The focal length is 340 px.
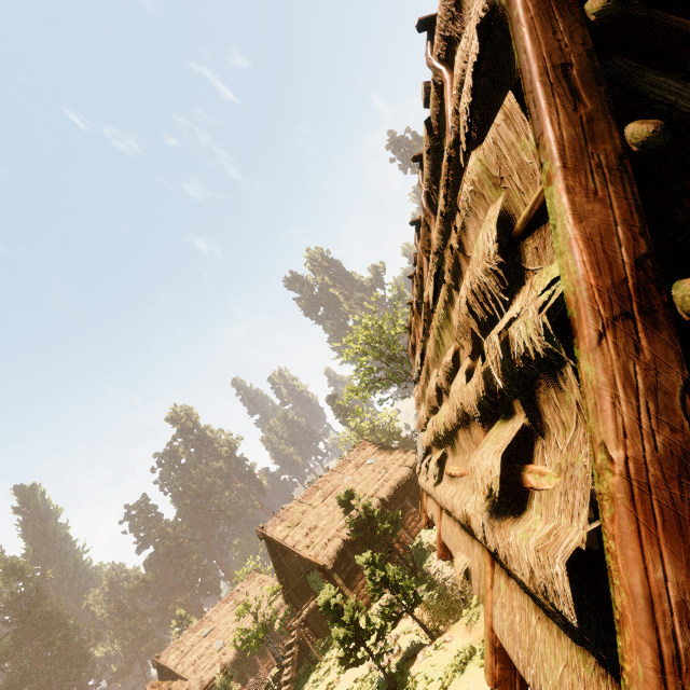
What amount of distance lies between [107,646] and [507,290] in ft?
344

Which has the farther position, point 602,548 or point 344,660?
point 344,660

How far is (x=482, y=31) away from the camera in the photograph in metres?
2.46

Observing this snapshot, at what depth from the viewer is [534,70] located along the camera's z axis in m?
1.96

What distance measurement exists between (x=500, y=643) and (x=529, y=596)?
0.93 m

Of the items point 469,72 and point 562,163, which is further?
point 469,72

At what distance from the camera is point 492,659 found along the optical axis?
2.72m

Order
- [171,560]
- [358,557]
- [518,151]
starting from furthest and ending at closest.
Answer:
[171,560]
[358,557]
[518,151]

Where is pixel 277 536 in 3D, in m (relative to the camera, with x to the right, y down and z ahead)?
(-4.59, 13.04, 23.50)

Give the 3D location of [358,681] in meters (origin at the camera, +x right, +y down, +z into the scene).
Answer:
(0.55, 13.73, 14.06)

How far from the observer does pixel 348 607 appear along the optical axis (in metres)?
12.1

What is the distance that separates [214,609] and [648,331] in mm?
46464

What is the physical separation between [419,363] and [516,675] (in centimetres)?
749

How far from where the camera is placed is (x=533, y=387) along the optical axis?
199 centimetres

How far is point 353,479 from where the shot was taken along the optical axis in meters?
27.5

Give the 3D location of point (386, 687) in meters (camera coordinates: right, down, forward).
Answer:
(1.45, 11.92, 12.02)

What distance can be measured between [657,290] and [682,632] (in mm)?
1200

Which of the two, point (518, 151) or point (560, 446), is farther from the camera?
point (518, 151)

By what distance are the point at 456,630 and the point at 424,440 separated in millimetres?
8041

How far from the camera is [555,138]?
1.76m

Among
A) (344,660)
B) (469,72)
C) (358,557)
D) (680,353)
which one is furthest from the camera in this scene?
(358,557)

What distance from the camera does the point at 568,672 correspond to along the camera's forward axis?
5.50 feet

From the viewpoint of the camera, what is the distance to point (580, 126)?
1.76 meters
